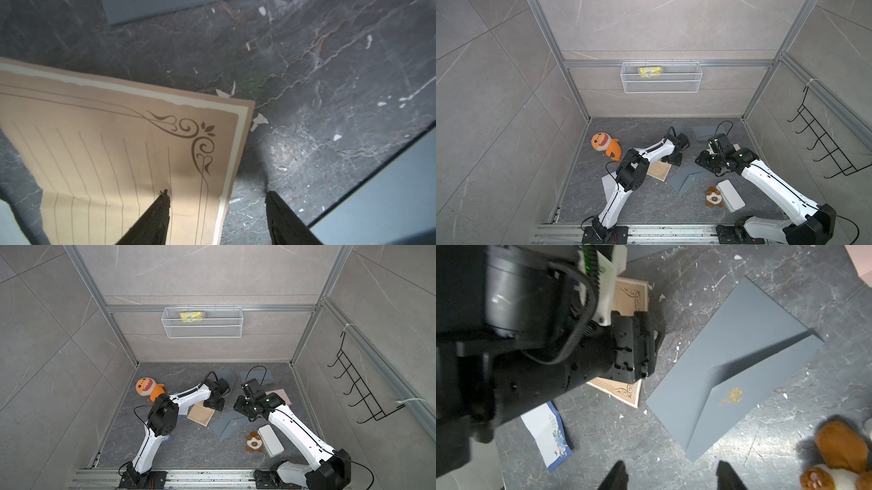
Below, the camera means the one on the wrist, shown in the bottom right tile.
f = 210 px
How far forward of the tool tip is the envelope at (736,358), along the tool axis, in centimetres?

Around 16.7 cm

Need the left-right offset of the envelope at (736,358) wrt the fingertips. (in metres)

0.075 m to the right

